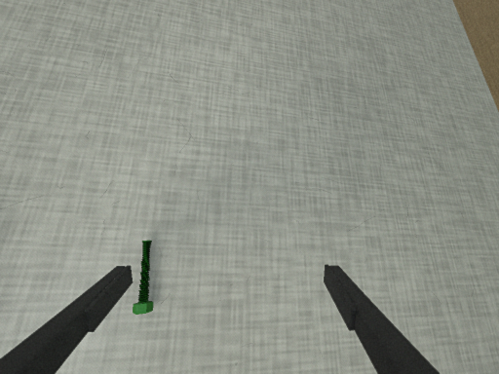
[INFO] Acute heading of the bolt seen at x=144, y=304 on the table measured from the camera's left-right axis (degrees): 85 deg
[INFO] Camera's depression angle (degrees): 68 deg
